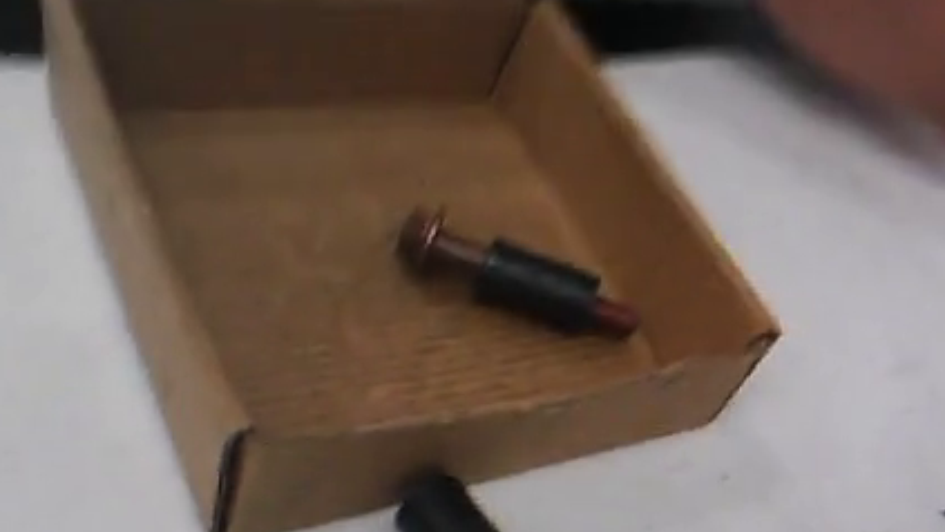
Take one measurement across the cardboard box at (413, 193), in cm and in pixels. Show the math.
True size ≈ 15.9 cm
Endpoints: (115, 270), (639, 135)
Size in the image = √((639 - 115)² + (270 - 135)²) = 541 px
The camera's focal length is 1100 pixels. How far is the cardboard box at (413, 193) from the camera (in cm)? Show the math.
Distance = focal length × true size / size in the image = 1100 × 15.9 / 541 = 32.3 cm
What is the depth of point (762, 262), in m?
0.400
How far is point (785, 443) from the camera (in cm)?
34.1
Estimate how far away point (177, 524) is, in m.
0.255
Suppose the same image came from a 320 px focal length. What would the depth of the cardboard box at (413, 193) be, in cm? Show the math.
Distance = focal length × true size / size in the image = 320 × 15.9 / 541 = 9.4 cm
